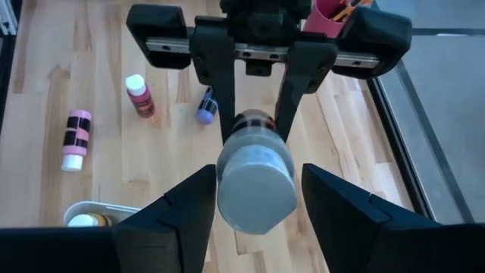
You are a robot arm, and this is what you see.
Query: Need the paint bottle at (76, 136)'s length. (Unit: centimetres) Use a full sentence.
Result: The length of the paint bottle at (76, 136) is about 10.1 centimeters.
Query: From where this photo was taken, how far away is the white cap at (73, 159) (centimetres)? Use a full sentence.
Result: The z-distance from the camera to the white cap at (73, 159) is 38.5 centimeters.
Query: What is the distance between the paint bottle at (76, 136) and the purple bottle at (208, 107), measured point to point (centimetres)? Use a full sentence.
Result: Measured in 3D, the distance from the paint bottle at (76, 136) to the purple bottle at (208, 107) is 21.9 centimeters.
Query: What's the distance to the paint bottle at (76, 136) from the camera position (centimetres)? Use a full sentence.
Result: The paint bottle at (76, 136) lies at roughly 39.5 centimeters from the camera.
